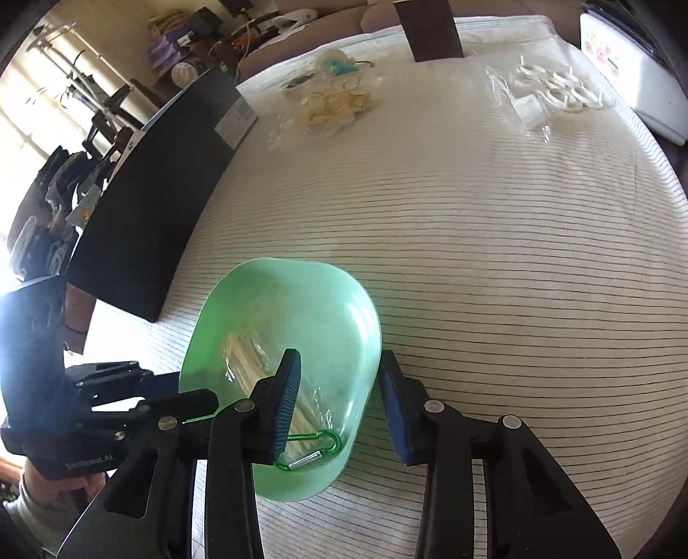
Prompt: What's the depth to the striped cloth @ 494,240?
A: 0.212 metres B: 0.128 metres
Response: B

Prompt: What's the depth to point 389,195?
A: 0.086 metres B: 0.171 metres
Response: B

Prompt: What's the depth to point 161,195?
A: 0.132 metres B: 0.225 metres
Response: B

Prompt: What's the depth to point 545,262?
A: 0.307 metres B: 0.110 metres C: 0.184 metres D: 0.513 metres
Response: B

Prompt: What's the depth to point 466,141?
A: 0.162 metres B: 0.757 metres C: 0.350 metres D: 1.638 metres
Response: A

